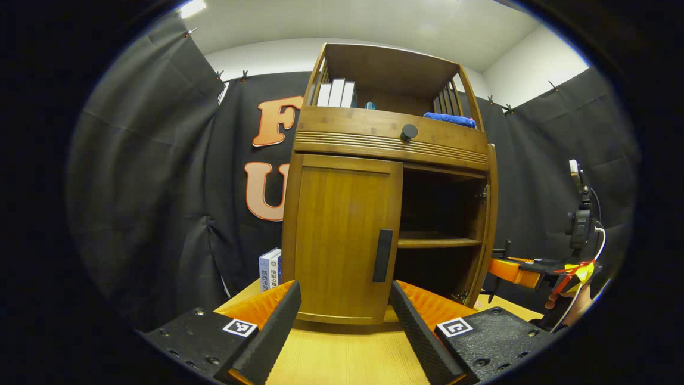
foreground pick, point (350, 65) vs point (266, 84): point (350, 65)
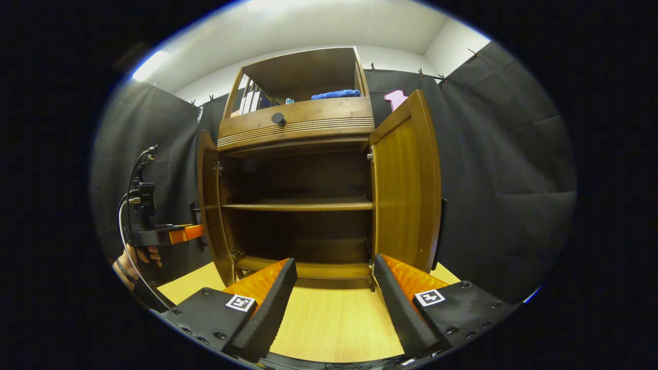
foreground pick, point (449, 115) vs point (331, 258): point (331, 258)
